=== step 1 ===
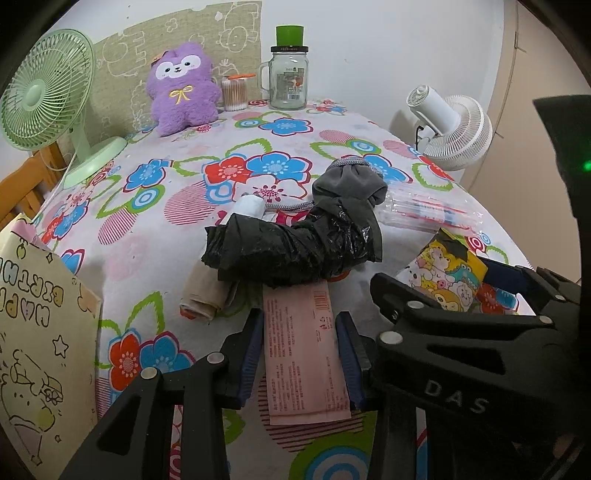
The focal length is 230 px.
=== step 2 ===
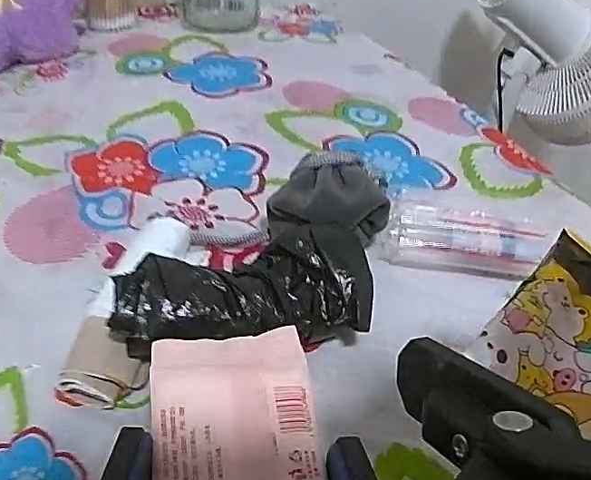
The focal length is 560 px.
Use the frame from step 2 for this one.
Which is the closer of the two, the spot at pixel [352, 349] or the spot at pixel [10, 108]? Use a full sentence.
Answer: In the comparison between the spot at pixel [352, 349] and the spot at pixel [10, 108], the closer to the camera is the spot at pixel [352, 349].
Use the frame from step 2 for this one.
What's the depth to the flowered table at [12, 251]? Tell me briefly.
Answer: The depth at the flowered table at [12, 251] is 26.3cm.
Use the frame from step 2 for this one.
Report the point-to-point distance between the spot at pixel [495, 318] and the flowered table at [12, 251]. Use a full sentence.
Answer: Going straight from the spot at pixel [495, 318] to the flowered table at [12, 251] covers 23.6cm.
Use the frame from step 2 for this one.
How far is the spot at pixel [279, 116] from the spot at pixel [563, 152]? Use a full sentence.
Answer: The distance separating the spot at pixel [279, 116] and the spot at pixel [563, 152] is roughly 99.0cm.
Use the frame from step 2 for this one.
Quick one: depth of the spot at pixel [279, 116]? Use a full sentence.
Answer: Seen from the camera, the spot at pixel [279, 116] lies at a depth of 39.0cm.
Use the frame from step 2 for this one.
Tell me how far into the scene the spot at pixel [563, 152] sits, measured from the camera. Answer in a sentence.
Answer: The camera's distance to the spot at pixel [563, 152] comes out to 115.4cm.
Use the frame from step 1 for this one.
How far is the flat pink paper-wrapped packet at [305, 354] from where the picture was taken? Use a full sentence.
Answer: Seen from the camera, the flat pink paper-wrapped packet at [305, 354] lies at a depth of 10.8cm.
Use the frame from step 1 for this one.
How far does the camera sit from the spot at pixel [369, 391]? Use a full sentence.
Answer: By my estimate, the spot at pixel [369, 391] is 6.3cm from the camera.
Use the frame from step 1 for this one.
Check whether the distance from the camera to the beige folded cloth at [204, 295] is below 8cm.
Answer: No.
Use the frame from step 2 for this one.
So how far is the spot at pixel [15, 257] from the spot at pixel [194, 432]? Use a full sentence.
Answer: Taking depth into account, the spot at pixel [15, 257] and the spot at pixel [194, 432] are 18.8cm apart.
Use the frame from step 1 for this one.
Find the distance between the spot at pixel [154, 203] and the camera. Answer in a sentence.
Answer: The camera's distance to the spot at pixel [154, 203] comes out to 19.7cm.
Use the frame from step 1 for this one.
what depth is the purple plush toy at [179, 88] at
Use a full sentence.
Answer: Relative to the camera, the purple plush toy at [179, 88] sits at a depth of 28.1cm.
